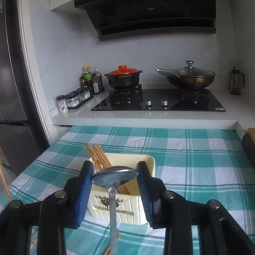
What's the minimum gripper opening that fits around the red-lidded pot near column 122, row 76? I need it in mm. 209 mm
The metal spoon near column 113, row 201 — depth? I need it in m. 0.117 m
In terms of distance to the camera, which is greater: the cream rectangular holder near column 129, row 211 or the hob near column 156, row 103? the hob
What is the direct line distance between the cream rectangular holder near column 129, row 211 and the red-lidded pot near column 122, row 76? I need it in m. 0.772 m
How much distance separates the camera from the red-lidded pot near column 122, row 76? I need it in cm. 90.2 cm
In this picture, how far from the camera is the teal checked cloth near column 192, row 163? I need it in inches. 18.3 in
